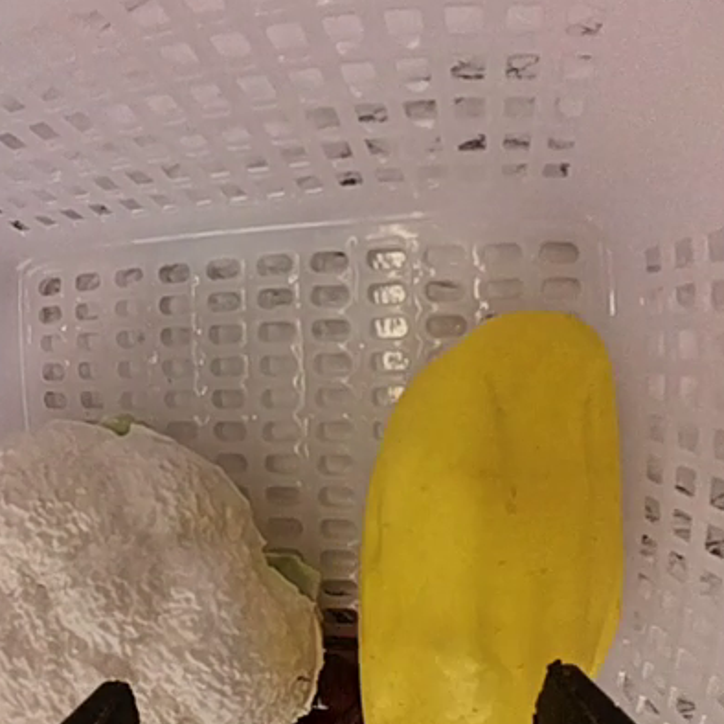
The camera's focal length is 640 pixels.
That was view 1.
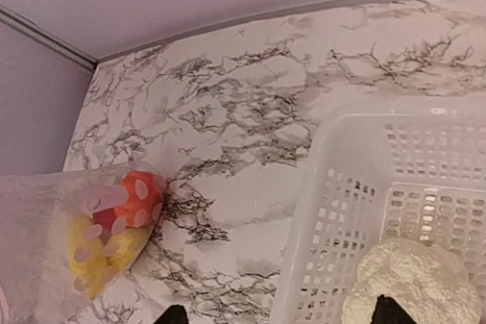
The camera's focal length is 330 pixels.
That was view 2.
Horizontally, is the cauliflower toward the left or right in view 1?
Left
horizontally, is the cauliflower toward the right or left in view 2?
Right
